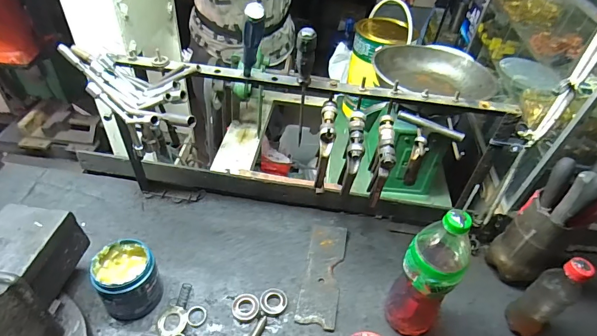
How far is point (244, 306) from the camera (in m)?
0.628
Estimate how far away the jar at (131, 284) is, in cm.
60.7
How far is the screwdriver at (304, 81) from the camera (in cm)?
55.9
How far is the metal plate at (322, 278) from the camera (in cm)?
69.4
